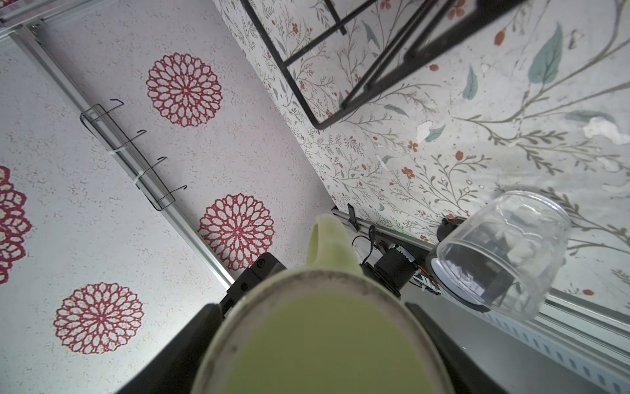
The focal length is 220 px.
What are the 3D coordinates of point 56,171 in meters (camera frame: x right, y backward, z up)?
(-0.571, -0.488, 0.042)

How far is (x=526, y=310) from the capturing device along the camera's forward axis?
16.5 cm

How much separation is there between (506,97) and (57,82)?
755mm

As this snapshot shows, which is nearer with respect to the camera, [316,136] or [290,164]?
[316,136]

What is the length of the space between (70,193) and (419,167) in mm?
721

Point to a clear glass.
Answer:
(501, 252)

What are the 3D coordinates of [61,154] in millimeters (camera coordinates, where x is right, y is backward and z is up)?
(-561, -490, 78)

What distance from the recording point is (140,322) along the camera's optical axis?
0.561 m

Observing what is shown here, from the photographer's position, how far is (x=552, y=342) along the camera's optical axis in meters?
0.268

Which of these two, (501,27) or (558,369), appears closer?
(501,27)

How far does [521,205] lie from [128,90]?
74.4cm

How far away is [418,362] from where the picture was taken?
0.182ft

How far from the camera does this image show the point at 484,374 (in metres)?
0.052

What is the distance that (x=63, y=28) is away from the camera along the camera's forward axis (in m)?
0.478

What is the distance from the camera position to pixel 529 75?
0.144 metres

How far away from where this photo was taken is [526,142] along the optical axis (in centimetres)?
16.8

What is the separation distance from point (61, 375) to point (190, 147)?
57.7 centimetres

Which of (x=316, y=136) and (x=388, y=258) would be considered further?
(x=316, y=136)
